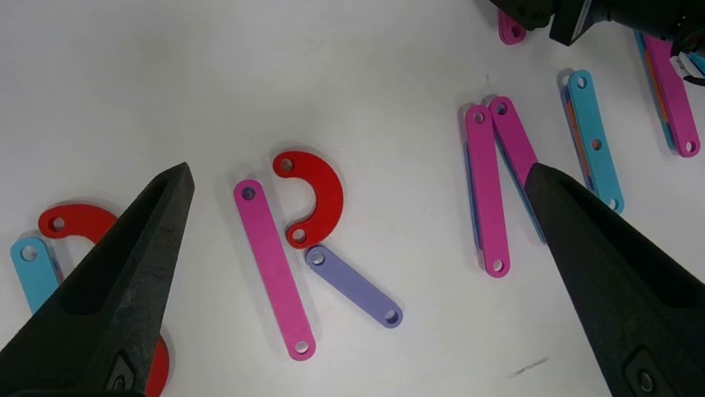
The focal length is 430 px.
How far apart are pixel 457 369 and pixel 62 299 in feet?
1.039

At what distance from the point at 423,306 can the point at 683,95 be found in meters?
0.280

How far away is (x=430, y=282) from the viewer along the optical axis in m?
0.330

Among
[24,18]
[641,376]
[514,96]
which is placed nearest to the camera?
[641,376]

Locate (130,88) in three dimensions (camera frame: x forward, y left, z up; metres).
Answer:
(0.275, 0.148, 0.073)

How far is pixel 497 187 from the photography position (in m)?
0.329

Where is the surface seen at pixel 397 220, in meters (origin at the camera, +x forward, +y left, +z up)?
(0.321, -0.032, -0.016)

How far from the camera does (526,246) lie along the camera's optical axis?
0.347 m

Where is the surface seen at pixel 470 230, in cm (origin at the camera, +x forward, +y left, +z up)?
(33.6, -9.0, -2.4)

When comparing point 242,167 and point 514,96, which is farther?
point 514,96

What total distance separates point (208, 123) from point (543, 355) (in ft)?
1.037

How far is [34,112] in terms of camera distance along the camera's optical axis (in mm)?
263

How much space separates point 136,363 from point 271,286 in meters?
0.211

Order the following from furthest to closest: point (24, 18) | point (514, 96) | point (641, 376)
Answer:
point (514, 96), point (24, 18), point (641, 376)

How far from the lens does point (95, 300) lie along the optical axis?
7.6 cm

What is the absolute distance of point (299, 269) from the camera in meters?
0.306

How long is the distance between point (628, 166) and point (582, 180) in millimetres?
44

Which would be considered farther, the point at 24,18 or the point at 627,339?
the point at 24,18

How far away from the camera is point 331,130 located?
30.7 cm

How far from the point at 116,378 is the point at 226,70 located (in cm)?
25.1

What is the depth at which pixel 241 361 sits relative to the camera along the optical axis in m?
0.298

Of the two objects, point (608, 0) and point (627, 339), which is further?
point (608, 0)

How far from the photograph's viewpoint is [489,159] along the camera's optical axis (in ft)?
1.068
